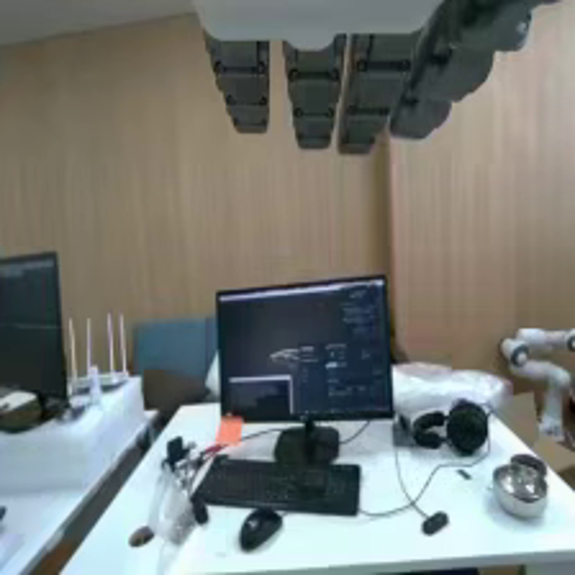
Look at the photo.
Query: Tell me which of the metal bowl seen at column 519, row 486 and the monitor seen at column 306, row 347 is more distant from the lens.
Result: the monitor
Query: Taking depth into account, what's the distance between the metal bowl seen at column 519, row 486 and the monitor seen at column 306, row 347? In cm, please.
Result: 59.8 centimetres
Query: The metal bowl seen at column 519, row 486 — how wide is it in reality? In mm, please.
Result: 109 millimetres
